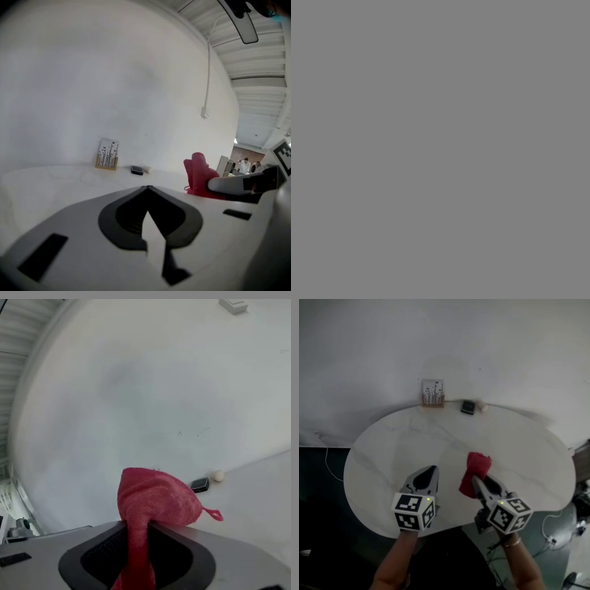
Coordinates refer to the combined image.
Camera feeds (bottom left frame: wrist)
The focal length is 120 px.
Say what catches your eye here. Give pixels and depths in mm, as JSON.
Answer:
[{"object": "cloth", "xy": [145, 526], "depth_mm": 86}]

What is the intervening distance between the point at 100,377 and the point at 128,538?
2.043ft

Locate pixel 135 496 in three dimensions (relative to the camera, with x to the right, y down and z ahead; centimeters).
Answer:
(-1.0, 5.1, 10.6)

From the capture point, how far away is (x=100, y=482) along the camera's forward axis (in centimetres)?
61.4

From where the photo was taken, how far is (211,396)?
1.198ft

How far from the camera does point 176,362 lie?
0.389 m

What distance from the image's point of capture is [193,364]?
0.369 m

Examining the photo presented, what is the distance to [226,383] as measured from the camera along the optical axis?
33.8 cm

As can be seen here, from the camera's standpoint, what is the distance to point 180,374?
39.2cm

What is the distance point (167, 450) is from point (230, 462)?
246mm

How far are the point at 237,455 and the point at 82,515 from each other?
1.072 meters

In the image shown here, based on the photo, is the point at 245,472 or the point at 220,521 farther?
the point at 245,472

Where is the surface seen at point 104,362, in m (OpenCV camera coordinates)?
(-0.188, -0.393, 0.490)

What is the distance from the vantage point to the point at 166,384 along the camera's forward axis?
0.419 metres

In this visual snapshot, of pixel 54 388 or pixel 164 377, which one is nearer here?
pixel 164 377

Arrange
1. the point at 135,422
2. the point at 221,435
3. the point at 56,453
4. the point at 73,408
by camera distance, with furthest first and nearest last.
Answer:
the point at 56,453, the point at 73,408, the point at 135,422, the point at 221,435

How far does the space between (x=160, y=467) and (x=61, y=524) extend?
1.454m

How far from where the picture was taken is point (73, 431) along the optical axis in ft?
2.061
